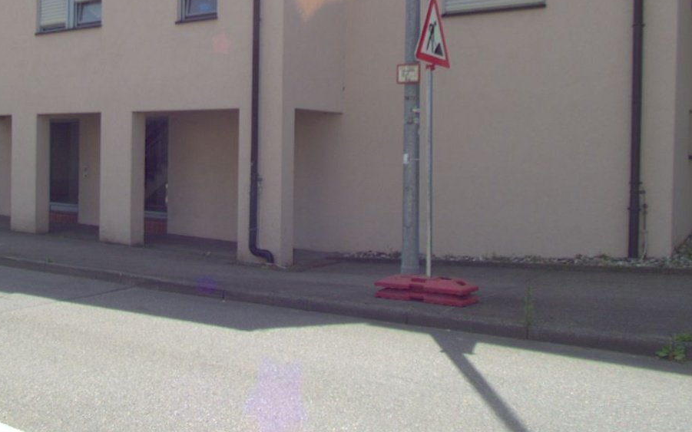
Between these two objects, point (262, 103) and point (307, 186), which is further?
point (307, 186)

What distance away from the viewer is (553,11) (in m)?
10.7

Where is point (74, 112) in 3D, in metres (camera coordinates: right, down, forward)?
(-5.81, -2.14, 15.63)

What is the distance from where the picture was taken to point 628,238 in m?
10.5

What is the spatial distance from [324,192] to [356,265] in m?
2.64

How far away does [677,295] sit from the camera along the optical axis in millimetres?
7760

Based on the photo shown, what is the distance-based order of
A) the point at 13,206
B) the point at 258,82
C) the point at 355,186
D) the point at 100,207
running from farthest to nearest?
the point at 13,206
the point at 100,207
the point at 355,186
the point at 258,82

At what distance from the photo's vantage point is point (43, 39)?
13391 mm

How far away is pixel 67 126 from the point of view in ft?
60.3

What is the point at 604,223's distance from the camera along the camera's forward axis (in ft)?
34.9

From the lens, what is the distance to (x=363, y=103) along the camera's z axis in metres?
12.2

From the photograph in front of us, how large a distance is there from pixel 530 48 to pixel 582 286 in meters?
3.87

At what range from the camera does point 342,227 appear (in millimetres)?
12561

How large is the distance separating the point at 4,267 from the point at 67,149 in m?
9.81

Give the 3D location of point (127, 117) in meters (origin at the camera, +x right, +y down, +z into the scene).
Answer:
(-3.67, -1.59, 12.42)

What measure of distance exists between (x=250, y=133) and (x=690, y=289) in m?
5.85

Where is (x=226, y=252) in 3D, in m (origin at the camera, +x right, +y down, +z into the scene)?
(-1.81, 0.55, 11.50)

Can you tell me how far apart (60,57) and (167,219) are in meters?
3.58

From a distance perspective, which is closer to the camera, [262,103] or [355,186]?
[262,103]

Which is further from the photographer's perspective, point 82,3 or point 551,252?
point 82,3

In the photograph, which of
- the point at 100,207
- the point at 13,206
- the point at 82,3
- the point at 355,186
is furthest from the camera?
the point at 13,206

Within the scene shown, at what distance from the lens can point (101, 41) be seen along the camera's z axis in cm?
1260

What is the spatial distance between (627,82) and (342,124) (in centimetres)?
412
